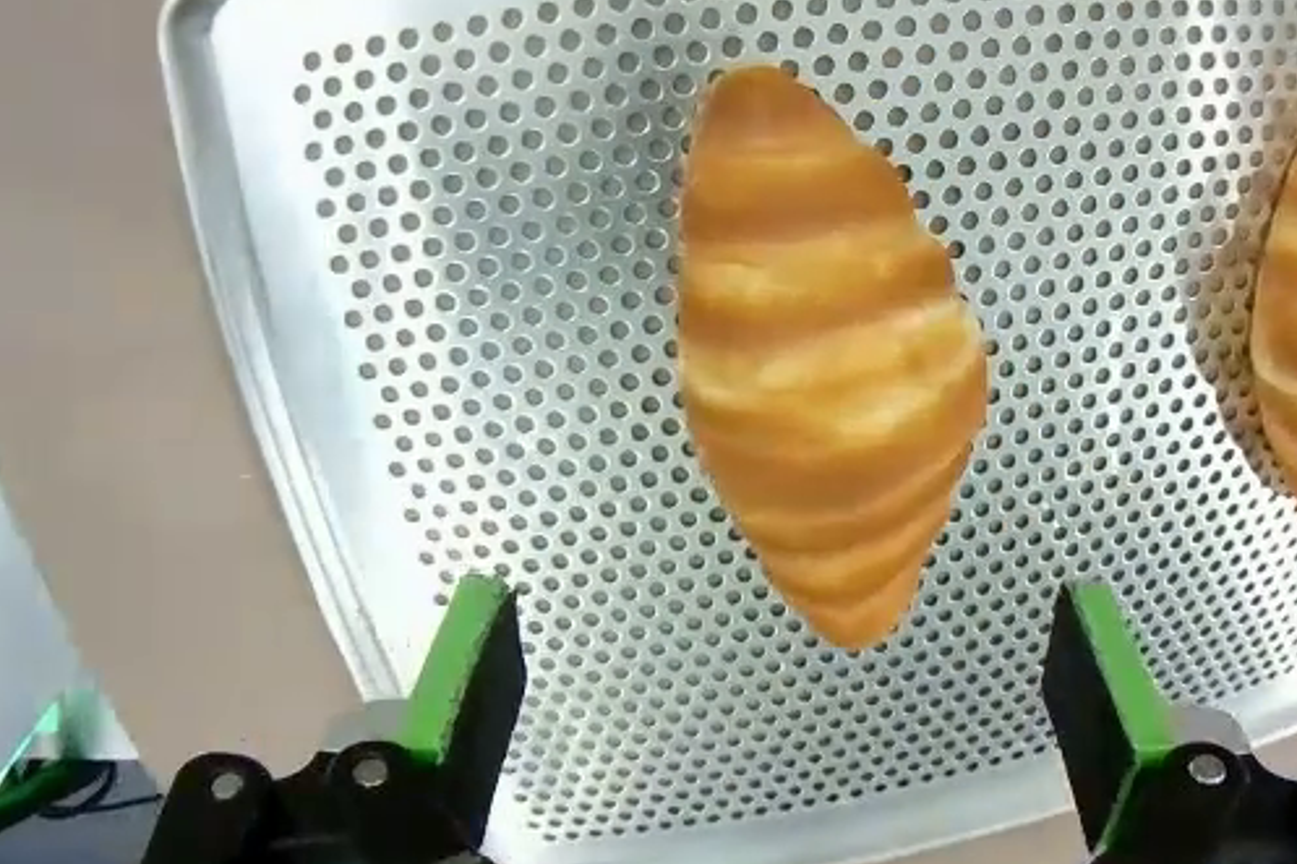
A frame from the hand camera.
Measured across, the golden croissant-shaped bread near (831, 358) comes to 2.6 inches.
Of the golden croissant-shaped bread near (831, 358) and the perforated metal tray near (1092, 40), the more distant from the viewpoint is the perforated metal tray.
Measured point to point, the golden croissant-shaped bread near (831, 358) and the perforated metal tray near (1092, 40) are 4.2 inches apart.
